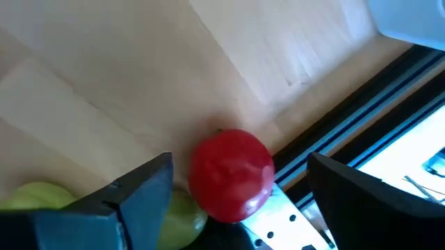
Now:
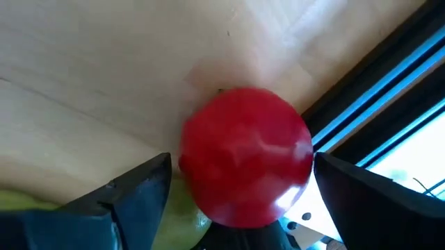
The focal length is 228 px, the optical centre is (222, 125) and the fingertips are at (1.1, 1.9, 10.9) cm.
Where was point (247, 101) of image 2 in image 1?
[238, 137]
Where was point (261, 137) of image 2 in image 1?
[245, 159]
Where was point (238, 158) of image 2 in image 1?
[229, 170]
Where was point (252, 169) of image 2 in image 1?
[238, 178]
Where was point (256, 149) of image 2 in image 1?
[241, 166]
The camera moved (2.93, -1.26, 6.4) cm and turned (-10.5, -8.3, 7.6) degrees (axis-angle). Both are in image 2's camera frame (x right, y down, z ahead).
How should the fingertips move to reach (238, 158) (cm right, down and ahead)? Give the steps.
Same point in image 1: (229, 170)
Lens distortion: small
Without the rotation = (229, 170) rotated by (10.5, 8.3, -7.6) degrees = (265, 125)
Parallax in y = 125 − 158 = -33 px
Pixels from centre = 125 − 125 = 0 px
Depth = (focal length × move down − pixels from centre × move ahead) / parallax = (228 × (-1.26) − 0 × 6.4) / (-33) = (-287.28 − 0) / (-33) = -287.28 / (-33) = 8.7 cm
Right of the camera = (x − centre x) × depth / focal length = (238 − 222) × 8.7 / 228 = 0.6 cm
Down from the camera = (y − centre y) × depth / focal length = (158 − 125) × 8.7 / 228 = 1.3 cm
Offset = (right, down, depth) − fingertips = (0.6, 1.3, 8.7) − (1.1, 1.9, 10.9) = (-0.5, -0.6, -2.2) cm
Between the fingers? maybe
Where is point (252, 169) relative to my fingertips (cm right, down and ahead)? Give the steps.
Same point in image 1: (238, 178)
Lens distortion: small
Without the rotation = (238, 178) rotated by (10.5, 8.3, -7.6) degrees = (275, 131)
Parallax in y = 131 − 169 = -38 px
Pixels from centre = 131 − 125 = 6 px
Depth = (focal length × move down − pixels from centre × move ahead) / parallax = (228 × (-1.26) − 6 × 6.4) / (-38) = (-287.28 − 38.4) / (-38) = -325.68 / (-38) = 8.6 cm
Right of the camera = (x − centre x) × depth / focal length = (252 − 222) × 8.6 / 228 = 1.1 cm
Down from the camera = (y − centre y) × depth / focal length = (169 − 125) × 8.6 / 228 = 1.7 cm
Offset = (right, down, depth) − fingertips = (1.1, 1.7, 8.6) − (1.1, 1.9, 10.9) = (0.0, -0.2, -2.3) cm
Between the fingers? maybe
